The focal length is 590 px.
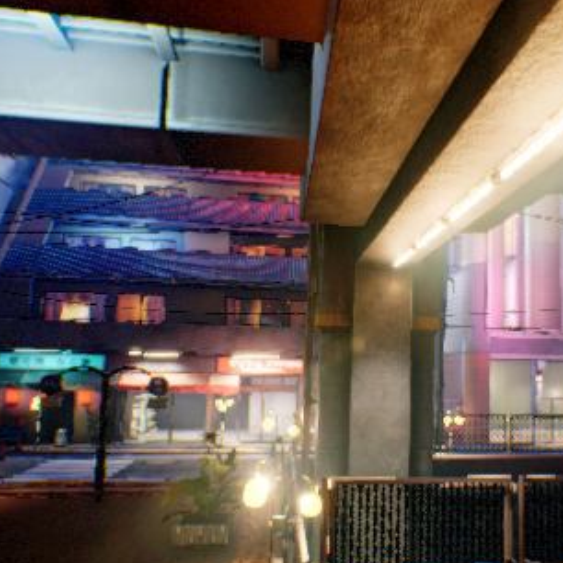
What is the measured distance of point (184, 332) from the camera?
27.4 meters

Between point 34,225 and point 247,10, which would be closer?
point 247,10

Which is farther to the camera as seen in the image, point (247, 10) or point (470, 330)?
point (470, 330)

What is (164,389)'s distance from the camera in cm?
1613

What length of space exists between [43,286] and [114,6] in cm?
2353

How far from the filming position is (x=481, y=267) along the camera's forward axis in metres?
28.6

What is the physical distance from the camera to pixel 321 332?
1547cm

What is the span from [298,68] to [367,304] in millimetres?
6184

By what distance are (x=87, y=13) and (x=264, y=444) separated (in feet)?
74.6

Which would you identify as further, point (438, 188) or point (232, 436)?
point (232, 436)

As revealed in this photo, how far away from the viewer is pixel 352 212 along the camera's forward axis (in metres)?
12.5

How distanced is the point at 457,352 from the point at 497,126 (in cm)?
2519

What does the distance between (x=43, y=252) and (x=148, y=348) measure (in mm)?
6435

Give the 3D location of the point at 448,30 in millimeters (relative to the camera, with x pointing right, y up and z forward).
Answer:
(1633, 2414, 5585)

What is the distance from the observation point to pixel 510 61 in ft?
15.9

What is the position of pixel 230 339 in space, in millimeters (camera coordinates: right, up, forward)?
(-2052, -2672, 27311)

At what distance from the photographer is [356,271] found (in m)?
15.1

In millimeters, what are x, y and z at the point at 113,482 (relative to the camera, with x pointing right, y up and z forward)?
(-4975, -6237, 19013)

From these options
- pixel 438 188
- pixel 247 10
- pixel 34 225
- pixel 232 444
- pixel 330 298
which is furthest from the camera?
pixel 34 225

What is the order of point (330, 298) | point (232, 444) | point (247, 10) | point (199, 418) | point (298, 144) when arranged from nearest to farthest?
point (247, 10) → point (298, 144) → point (330, 298) → point (232, 444) → point (199, 418)

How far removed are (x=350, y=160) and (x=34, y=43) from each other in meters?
5.96

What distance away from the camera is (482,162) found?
286 inches

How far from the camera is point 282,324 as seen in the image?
28858mm
